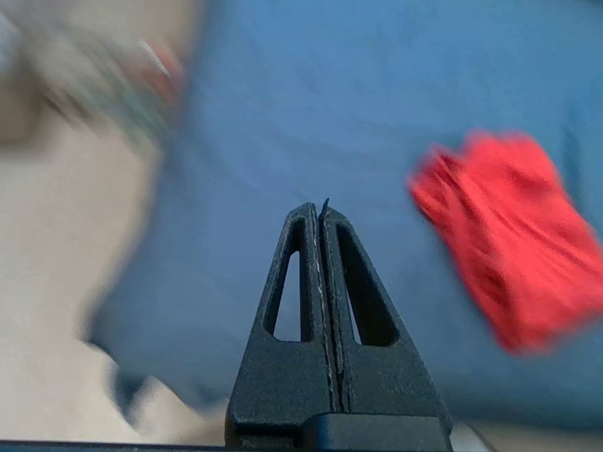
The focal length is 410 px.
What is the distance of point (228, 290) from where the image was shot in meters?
0.375

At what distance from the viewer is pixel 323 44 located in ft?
1.887

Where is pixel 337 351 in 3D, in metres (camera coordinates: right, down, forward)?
(0.007, 0.025, 0.081)

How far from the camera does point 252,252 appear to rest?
0.393 meters

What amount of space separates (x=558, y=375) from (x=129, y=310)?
43.5 centimetres

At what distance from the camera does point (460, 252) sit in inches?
17.88

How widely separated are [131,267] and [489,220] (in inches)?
14.97

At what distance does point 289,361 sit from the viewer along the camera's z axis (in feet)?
0.258

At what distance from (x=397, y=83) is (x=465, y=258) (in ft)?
0.885

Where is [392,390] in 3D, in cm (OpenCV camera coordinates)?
(1.6, 3.0, 7.4)

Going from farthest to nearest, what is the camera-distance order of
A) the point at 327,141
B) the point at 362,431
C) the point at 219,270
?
the point at 327,141 > the point at 219,270 > the point at 362,431

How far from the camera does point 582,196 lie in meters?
0.545

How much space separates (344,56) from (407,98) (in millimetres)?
106

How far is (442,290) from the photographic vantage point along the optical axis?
445 mm

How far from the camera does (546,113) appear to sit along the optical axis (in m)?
0.609

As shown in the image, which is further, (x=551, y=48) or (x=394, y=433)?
(x=551, y=48)

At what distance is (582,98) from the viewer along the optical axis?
632 mm

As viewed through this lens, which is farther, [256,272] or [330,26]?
[330,26]

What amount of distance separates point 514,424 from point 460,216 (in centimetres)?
22.5

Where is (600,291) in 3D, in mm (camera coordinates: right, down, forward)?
(329, 73, 463)

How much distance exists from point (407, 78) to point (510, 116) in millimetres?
157

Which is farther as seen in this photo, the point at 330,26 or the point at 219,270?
the point at 330,26

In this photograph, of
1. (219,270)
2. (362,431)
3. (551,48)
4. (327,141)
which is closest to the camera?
(362,431)
